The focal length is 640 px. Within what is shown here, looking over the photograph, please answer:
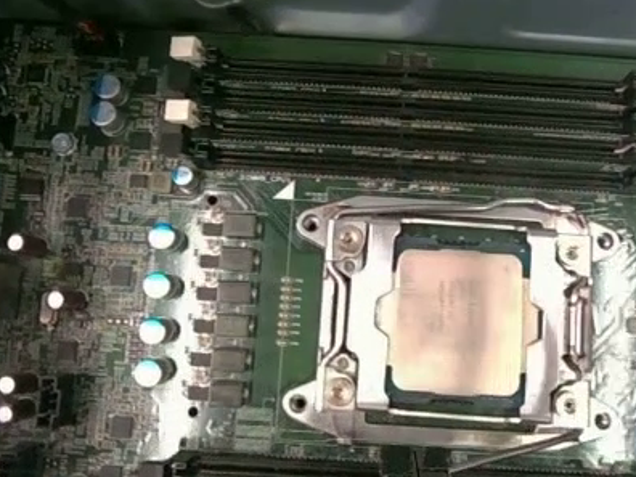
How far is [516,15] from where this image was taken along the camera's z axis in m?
0.19

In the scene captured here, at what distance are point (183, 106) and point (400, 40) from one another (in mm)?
75

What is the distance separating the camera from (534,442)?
18.9 cm

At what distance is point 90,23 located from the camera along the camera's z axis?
7.90 inches

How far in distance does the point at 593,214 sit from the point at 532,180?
0.075 ft

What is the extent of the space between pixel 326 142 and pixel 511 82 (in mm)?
63

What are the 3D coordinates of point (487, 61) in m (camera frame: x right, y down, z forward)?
(0.056, -0.058, 0.206)

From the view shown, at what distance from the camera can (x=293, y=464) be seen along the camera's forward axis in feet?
0.63

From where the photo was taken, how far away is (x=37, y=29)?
0.22 meters

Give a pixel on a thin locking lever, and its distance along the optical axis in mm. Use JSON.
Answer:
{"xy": [519, 452], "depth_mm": 189}

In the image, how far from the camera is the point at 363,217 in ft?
0.66

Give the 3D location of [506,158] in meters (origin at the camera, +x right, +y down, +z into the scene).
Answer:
(0.061, -0.026, 0.202)

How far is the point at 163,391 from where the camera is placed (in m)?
0.20

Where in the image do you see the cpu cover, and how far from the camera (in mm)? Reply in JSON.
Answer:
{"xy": [450, 225], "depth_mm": 198}

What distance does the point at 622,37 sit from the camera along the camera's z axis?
0.642 ft

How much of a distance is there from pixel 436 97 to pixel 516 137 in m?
0.03
